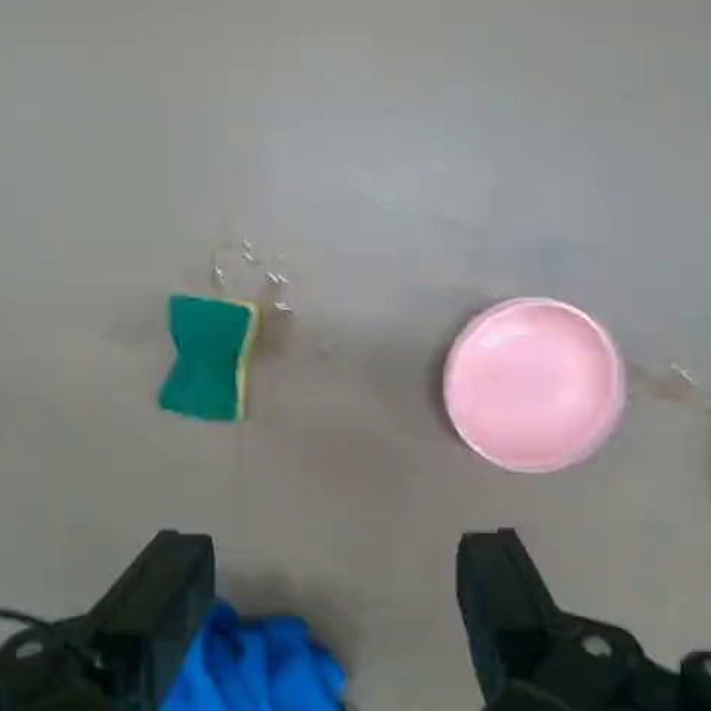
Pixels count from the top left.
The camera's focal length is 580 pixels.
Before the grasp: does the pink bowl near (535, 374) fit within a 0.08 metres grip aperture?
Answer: no
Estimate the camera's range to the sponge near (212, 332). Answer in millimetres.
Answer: approximately 467 millimetres
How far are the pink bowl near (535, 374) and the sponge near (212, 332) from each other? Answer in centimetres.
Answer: approximately 27.1 centimetres
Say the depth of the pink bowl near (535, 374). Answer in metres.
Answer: approximately 0.487 metres
